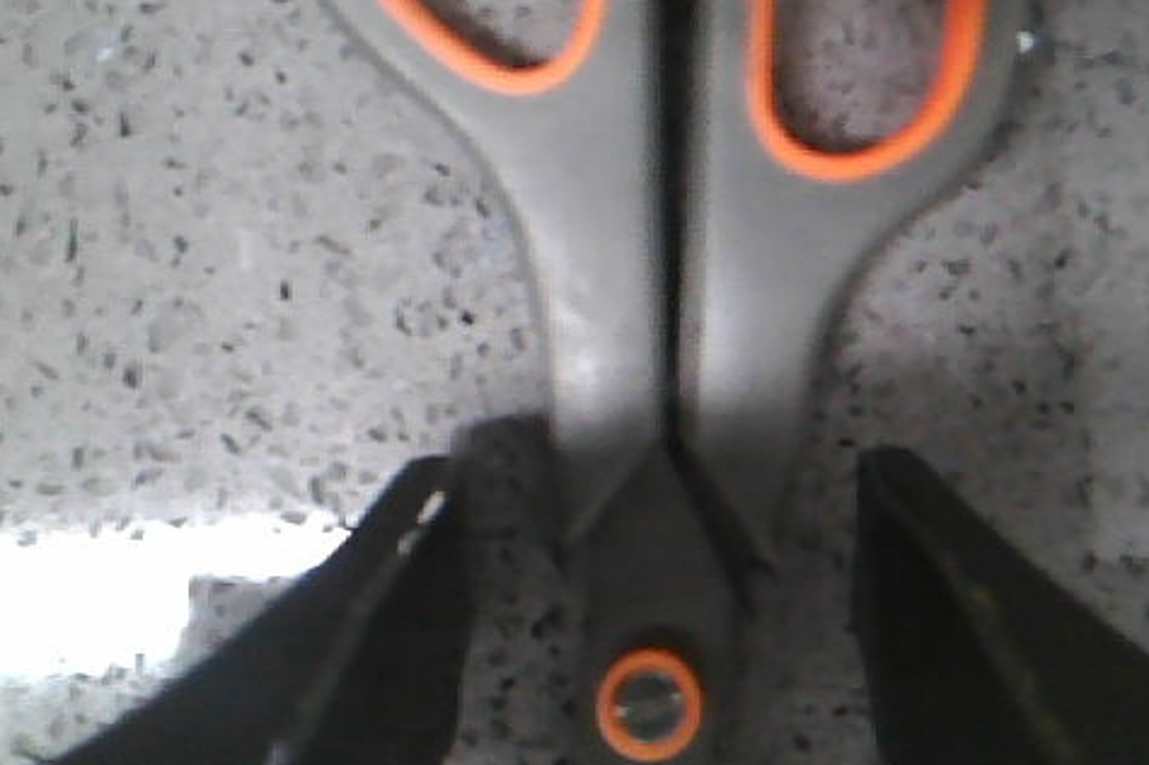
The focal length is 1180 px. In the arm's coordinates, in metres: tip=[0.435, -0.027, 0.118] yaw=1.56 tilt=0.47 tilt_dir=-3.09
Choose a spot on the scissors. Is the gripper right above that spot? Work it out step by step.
Scissors: at (680, 386)
Where the gripper would land: (683, 536)
Offset right in the image ≈ 0.000 m
Offset up in the image ≈ 0.014 m
Image right, in the arm's axes = (cos(yaw), sin(yaw)) = (cos(1.56), sin(1.56)) = (0.011, 1.000)
Image up, in the arm's axes = (-sin(yaw), cos(yaw)) = (-1.000, 0.011)
Move = offset right × image right + offset up × image up = 0.000 × (0.011, 1.000) + 0.014 × (-1.000, 0.011) = (-0.014, 0.000) m
Goal = tip + move = (0.435, -0.027) + (-0.014, 0.000) = (0.421, -0.027) m
Distance to move = √((-0.014)² + 0.000²) = 0.014 m
Lined up (within 0.02 m)? 0.014 < 0.02, so yes
